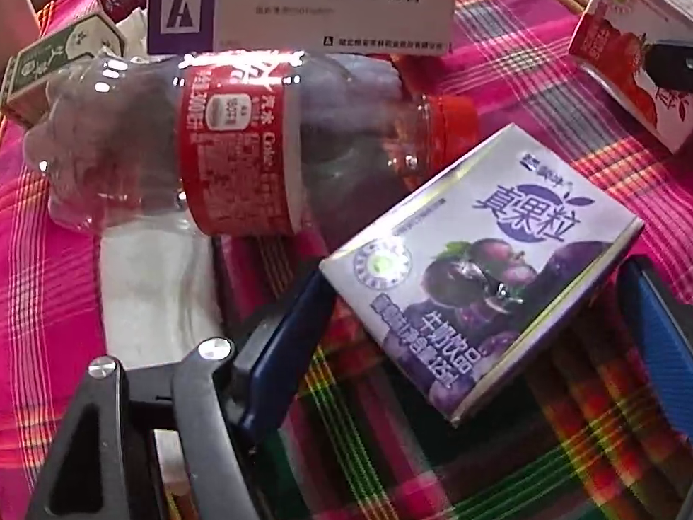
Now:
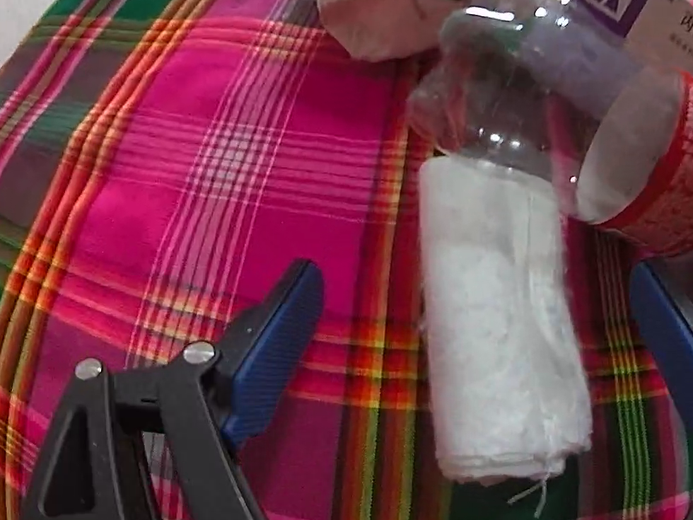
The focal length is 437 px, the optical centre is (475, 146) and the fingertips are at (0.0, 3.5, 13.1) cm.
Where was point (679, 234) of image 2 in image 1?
[259, 216]
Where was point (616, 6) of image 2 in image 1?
[190, 20]
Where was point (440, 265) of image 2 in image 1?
[107, 323]
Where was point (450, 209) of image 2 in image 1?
[107, 277]
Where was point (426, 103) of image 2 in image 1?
[58, 200]
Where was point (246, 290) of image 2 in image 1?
[58, 391]
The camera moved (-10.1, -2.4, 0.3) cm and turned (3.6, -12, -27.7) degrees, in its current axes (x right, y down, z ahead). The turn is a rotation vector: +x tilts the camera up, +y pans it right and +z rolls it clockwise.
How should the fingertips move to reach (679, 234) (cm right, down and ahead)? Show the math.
In image 1: (259, 216)
Lens distortion: too large to triangulate
Depth by eye: about 11.6 cm
Right of the camera: about 6.0 cm
Down from the camera: about 2.6 cm
From the fingertips = (right, down, depth) - fingertips = (6.0, 2.6, 11.6) - (0.0, 3.5, 13.1) = (6.0, -0.9, -1.5) cm
Between the fingers? no
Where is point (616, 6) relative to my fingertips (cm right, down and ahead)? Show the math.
In image 1: (190, 20)
Lens distortion: too large to triangulate
Depth by eye: about 15.6 cm
Right of the camera: about 5.4 cm
Down from the camera: about -5.4 cm
From the fingertips = (right, down, depth) - fingertips = (5.4, -5.4, 15.6) - (0.0, 3.5, 13.1) = (5.4, -8.9, 2.5) cm
Between the fingers? no
